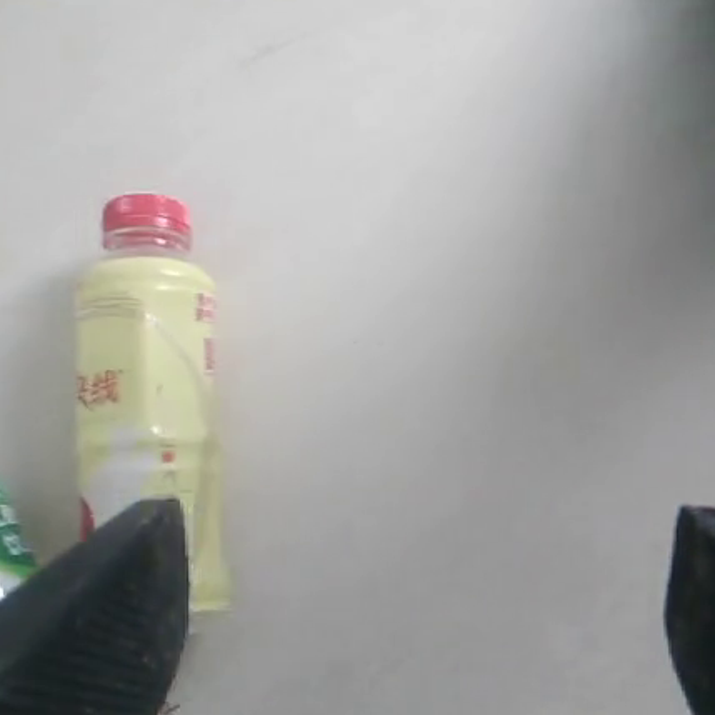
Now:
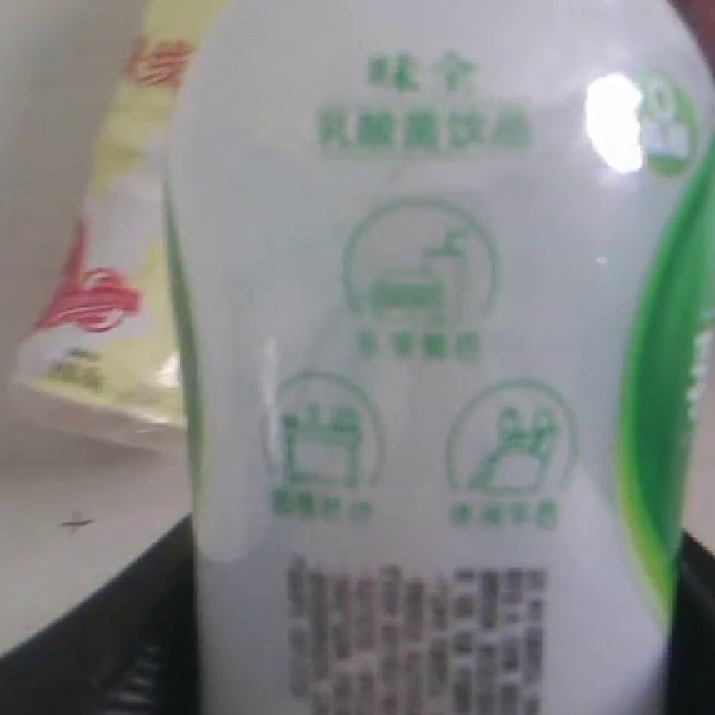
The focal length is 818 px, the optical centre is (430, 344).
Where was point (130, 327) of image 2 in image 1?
hidden
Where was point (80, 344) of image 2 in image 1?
hidden
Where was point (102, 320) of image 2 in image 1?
hidden
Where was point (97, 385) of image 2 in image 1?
hidden
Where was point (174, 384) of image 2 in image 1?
hidden
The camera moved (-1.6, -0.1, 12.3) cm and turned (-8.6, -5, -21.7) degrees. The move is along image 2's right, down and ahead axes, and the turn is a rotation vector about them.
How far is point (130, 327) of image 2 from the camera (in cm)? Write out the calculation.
In image 1: hidden, so can't triangulate
Estimated depth ≈ 22.6 cm
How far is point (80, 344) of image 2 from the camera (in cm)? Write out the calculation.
In image 1: hidden, so can't triangulate
Estimated depth ≈ 22.4 cm
